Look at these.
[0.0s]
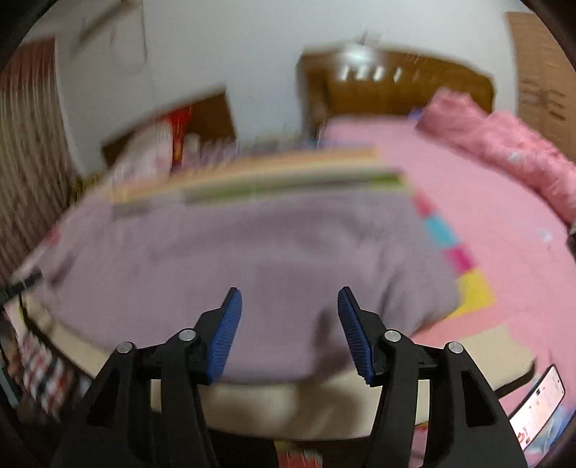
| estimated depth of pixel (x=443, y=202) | 15.7 in. |
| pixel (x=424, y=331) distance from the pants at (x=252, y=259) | 6.4 in. |
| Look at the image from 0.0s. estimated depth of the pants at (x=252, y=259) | 7.8 in. |
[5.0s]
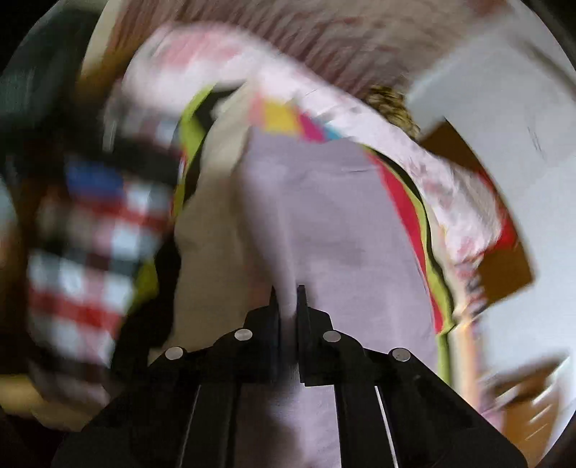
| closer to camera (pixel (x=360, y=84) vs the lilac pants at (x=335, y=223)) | The lilac pants at (x=335, y=223). |
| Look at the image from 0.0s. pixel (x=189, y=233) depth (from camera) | 10.1 in. |
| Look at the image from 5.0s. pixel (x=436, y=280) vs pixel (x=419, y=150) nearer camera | Pixel (x=436, y=280). |
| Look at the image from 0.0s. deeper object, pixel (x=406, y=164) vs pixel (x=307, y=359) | Pixel (x=406, y=164). |
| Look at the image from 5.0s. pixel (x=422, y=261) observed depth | 8.9 in. |
